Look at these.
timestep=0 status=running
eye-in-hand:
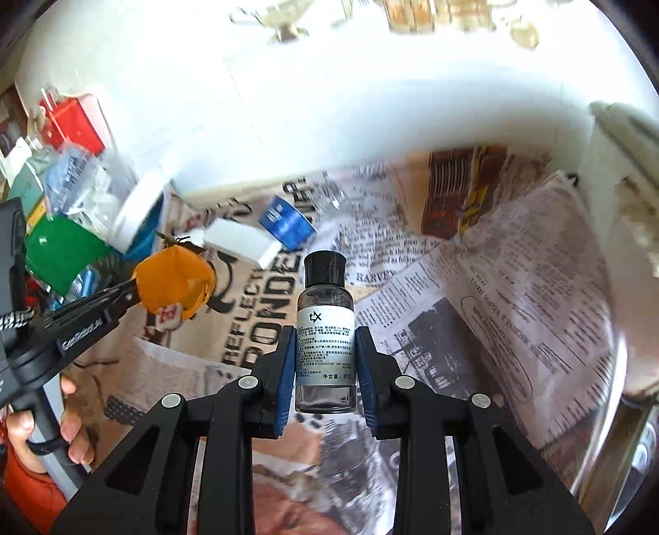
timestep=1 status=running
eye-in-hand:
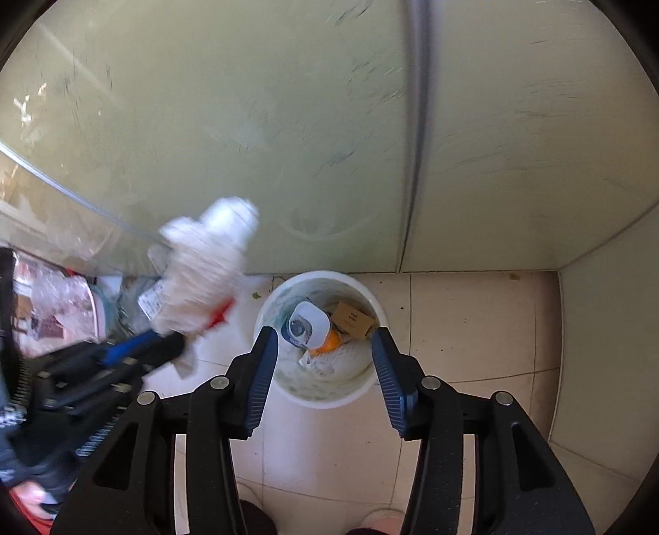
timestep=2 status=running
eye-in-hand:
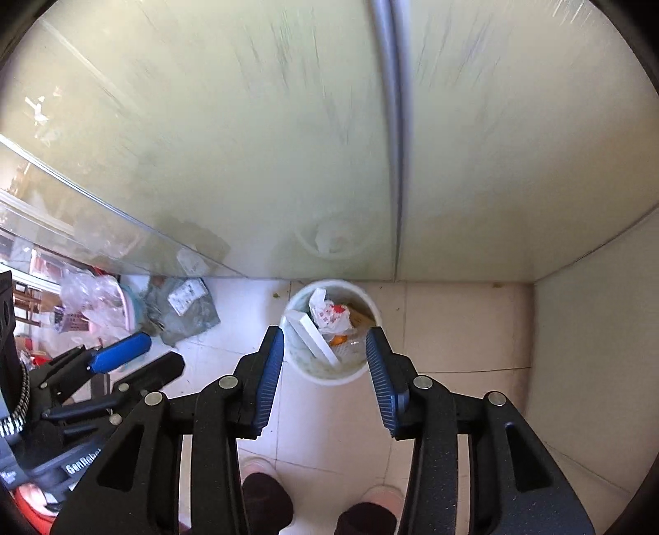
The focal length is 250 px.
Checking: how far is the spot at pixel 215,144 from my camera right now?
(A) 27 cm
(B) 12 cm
B
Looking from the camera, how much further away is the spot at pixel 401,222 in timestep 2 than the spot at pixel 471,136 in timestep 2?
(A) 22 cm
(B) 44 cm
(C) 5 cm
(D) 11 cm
D
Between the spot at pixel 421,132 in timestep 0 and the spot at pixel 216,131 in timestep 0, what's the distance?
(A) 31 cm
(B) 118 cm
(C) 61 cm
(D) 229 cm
A
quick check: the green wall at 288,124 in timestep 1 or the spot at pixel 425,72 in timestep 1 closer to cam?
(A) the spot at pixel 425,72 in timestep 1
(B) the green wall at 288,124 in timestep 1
A
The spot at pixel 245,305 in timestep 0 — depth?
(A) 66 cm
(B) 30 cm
B
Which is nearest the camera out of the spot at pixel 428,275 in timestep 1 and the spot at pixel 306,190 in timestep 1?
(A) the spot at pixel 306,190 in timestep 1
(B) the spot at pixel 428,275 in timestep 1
A
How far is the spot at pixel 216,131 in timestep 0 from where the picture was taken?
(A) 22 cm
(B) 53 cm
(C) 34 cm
C
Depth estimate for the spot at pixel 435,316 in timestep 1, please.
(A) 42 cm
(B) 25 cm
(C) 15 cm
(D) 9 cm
A
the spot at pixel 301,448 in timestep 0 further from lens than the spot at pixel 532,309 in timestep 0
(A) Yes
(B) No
A
